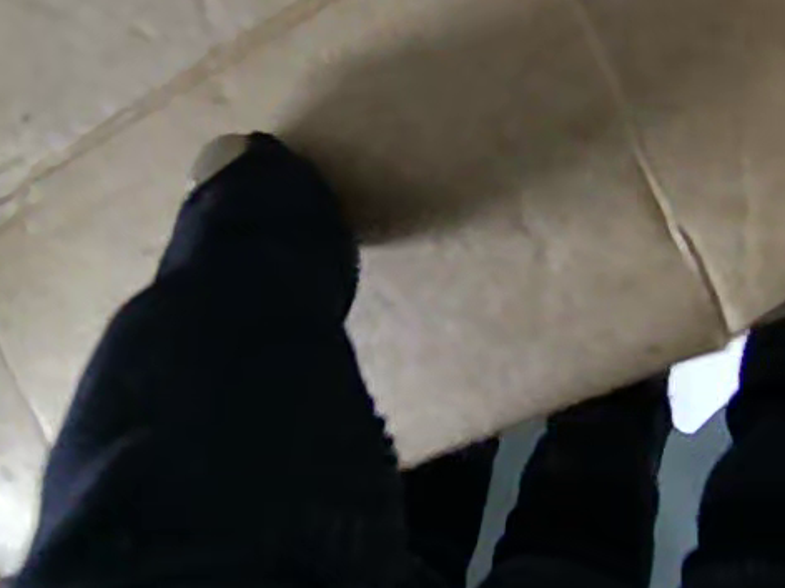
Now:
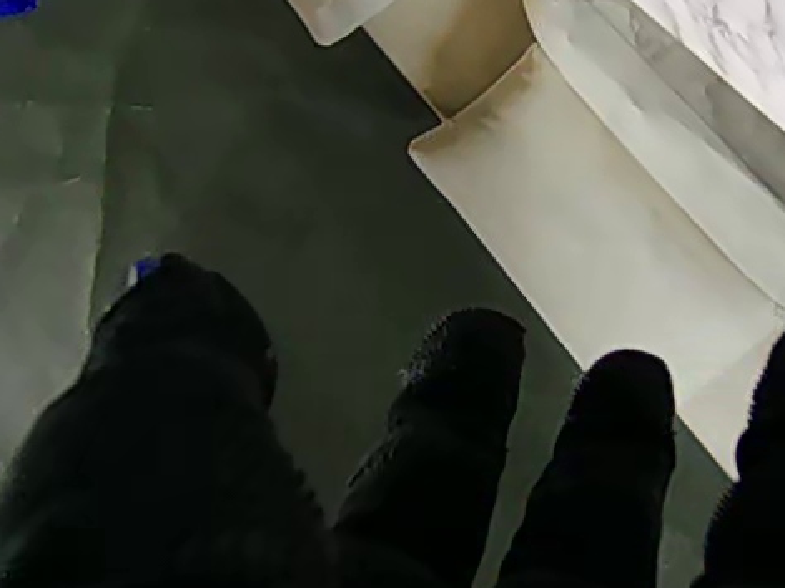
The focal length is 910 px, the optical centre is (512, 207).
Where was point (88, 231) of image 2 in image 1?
hidden
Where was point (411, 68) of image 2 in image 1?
hidden
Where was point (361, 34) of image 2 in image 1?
hidden
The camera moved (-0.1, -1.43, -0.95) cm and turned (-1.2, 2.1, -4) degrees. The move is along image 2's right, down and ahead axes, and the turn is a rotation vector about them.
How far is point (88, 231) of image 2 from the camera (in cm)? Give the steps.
In image 1: hidden, so can't triangulate
Depth ≈ 74.8 cm
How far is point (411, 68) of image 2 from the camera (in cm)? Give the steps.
In image 1: hidden, so can't triangulate
Depth ≈ 79.4 cm
